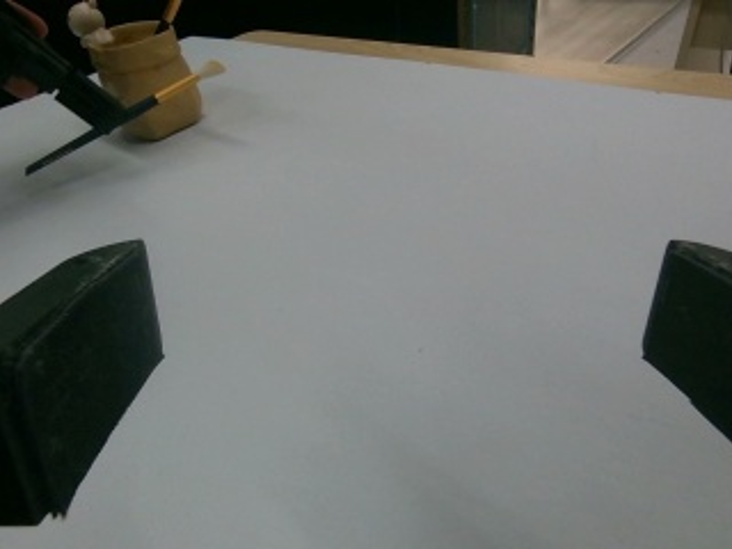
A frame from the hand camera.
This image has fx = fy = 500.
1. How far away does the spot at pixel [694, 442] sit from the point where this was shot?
15.7 centimeters
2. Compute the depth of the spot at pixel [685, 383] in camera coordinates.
8.2 centimeters
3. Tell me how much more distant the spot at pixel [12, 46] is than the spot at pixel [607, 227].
7.2 centimeters
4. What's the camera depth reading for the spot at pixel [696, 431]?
16.0 centimeters
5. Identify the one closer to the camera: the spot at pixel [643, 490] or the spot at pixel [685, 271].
the spot at pixel [685, 271]
